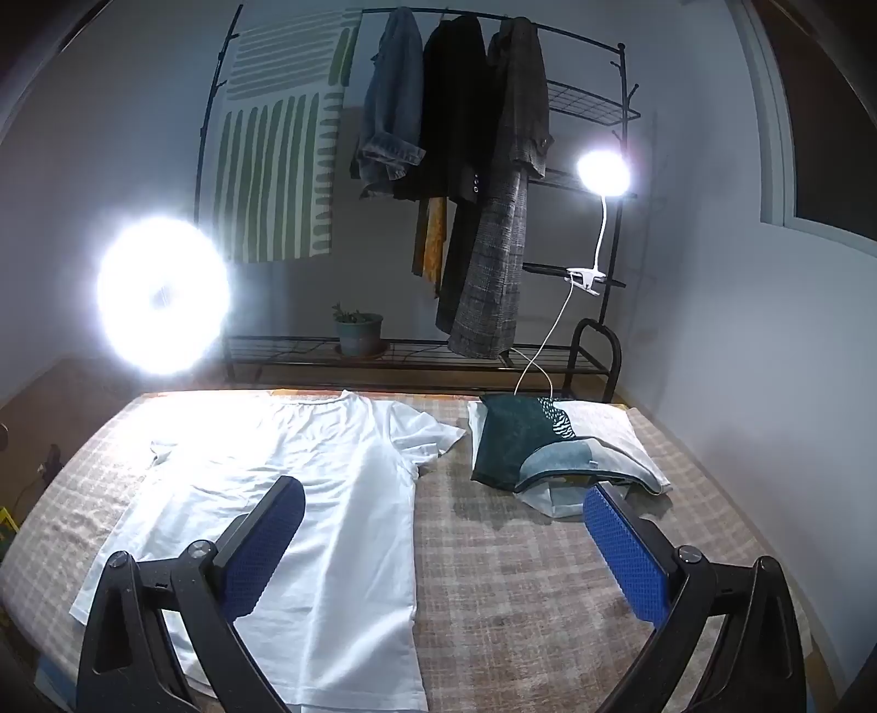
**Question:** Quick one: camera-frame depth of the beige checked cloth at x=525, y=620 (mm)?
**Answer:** 262 mm

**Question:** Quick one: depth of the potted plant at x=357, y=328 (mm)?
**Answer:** 998 mm

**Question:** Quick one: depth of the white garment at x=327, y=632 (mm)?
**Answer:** 231 mm

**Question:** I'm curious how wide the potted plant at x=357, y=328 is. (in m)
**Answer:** 0.141 m

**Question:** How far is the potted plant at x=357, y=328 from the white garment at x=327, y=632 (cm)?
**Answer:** 87.4 cm

